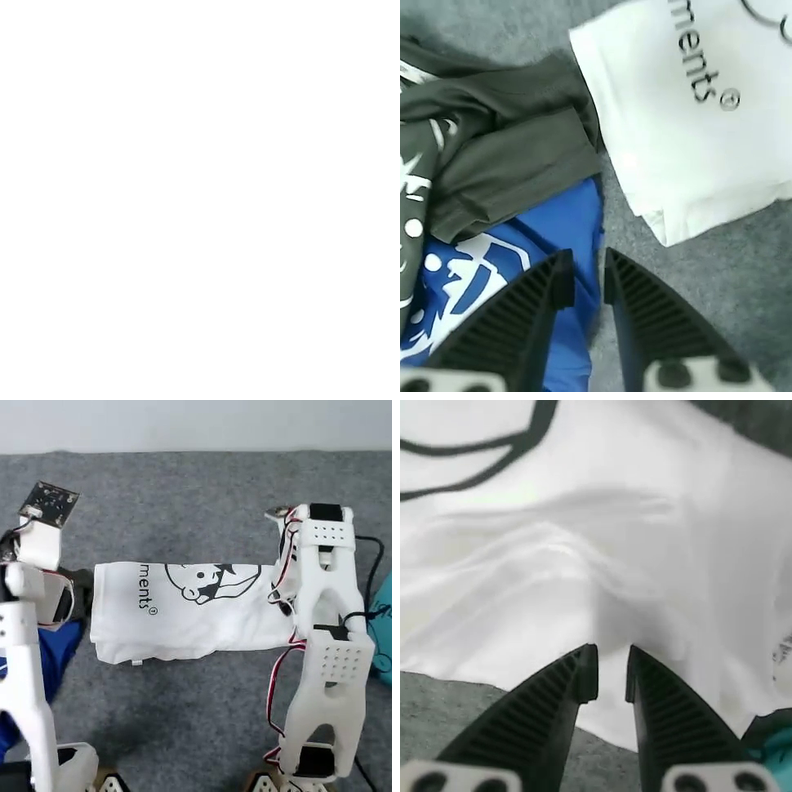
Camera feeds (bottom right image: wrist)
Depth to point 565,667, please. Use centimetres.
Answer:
11.6 centimetres
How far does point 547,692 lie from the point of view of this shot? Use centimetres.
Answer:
10.5 centimetres
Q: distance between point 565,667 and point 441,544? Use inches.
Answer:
2.3 inches
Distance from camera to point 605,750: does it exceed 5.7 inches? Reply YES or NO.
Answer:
YES
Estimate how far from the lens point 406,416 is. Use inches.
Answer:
4.2 inches
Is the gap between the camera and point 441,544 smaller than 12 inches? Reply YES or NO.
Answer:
YES
